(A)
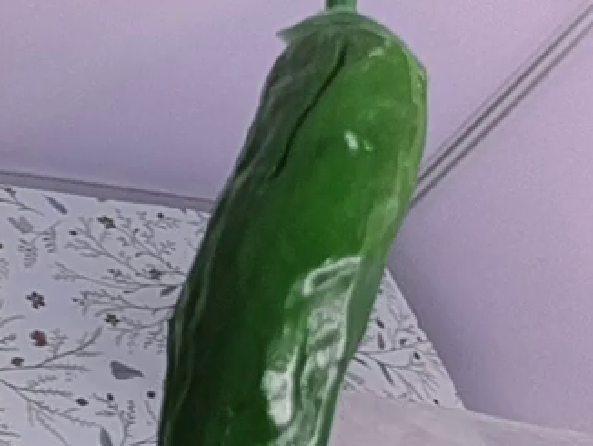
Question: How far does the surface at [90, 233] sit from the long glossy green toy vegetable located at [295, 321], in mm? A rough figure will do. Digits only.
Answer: 559

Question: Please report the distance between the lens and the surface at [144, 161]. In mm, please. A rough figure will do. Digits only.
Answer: 683

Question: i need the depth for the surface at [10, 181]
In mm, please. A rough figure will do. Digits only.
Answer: 575

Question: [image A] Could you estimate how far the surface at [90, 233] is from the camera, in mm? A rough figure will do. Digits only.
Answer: 598

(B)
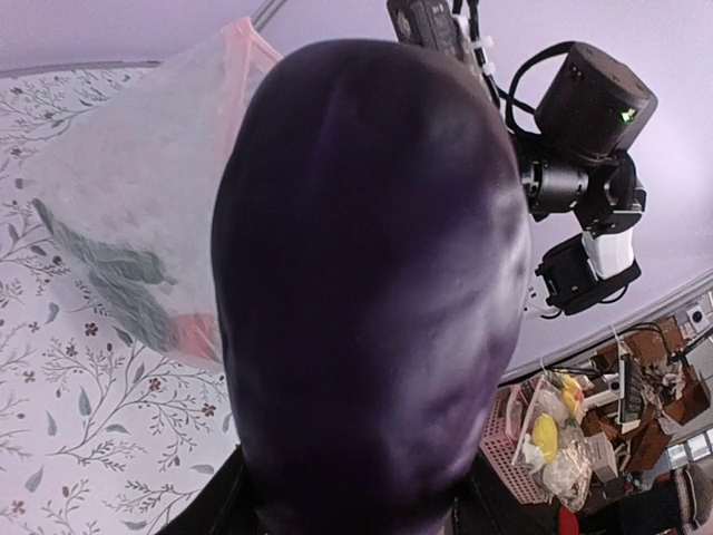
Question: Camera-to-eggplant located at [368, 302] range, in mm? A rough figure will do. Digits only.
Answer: 59

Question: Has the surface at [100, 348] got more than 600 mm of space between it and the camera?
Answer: No.

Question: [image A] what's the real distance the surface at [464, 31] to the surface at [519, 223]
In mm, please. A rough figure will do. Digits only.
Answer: 303

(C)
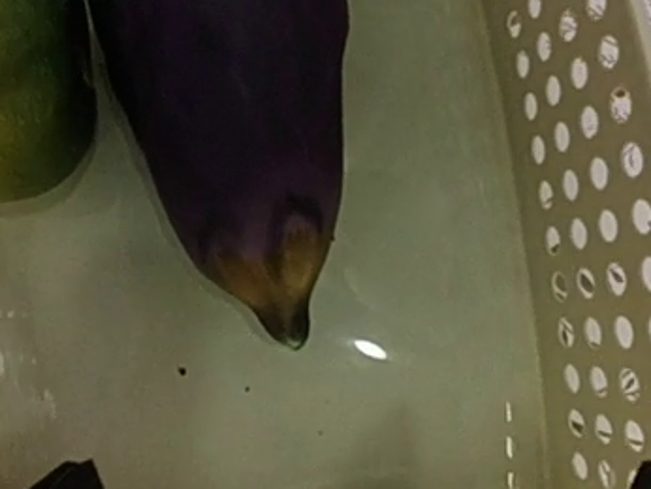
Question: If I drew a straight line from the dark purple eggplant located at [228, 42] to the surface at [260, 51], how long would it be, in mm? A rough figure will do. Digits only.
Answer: 8

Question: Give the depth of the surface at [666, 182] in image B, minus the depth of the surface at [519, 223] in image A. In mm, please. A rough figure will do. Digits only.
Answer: -370

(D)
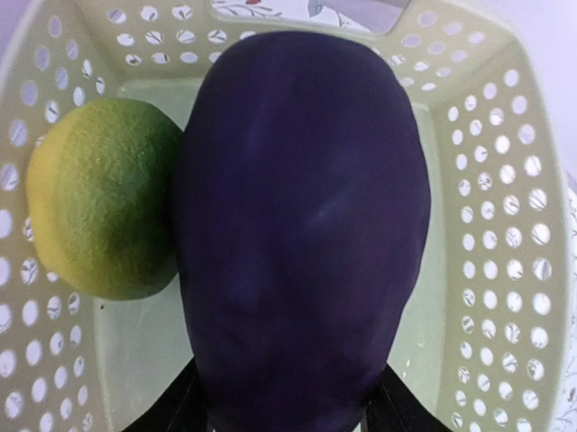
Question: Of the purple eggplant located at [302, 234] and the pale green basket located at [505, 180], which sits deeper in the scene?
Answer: pale green basket

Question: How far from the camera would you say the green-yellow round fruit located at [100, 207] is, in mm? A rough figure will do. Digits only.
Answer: 75

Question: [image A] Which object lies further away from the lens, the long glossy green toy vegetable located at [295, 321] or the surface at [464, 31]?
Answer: surface at [464, 31]

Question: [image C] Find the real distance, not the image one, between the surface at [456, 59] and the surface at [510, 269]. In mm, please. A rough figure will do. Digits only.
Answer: 77

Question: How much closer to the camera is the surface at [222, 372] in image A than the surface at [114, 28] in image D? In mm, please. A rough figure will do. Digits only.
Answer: 26

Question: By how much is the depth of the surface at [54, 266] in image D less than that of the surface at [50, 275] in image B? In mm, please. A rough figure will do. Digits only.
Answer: 258

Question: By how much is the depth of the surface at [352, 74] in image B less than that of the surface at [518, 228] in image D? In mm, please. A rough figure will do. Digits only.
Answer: 54

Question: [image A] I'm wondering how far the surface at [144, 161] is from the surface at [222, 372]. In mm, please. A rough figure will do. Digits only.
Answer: 632

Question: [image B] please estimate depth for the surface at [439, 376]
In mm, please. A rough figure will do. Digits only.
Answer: 61

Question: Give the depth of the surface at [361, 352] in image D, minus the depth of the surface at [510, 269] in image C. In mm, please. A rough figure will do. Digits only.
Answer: -148

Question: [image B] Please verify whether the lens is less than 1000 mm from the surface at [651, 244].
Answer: Yes.

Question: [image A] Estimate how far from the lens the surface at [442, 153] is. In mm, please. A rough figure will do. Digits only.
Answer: 979

